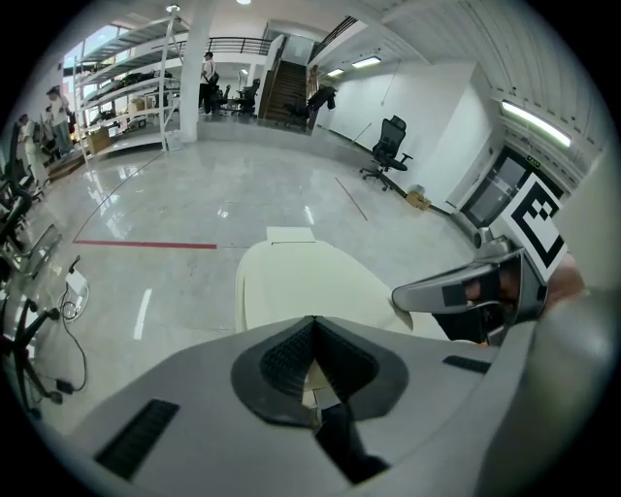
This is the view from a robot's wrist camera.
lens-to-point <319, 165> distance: 2.0 m.
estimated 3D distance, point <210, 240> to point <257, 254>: 0.7 m.
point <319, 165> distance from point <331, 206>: 1.1 m.
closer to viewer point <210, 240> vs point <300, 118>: Point <210, 240>.
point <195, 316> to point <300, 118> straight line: 3.6 m.
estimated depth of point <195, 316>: 0.4 m.
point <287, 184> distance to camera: 1.3 m.
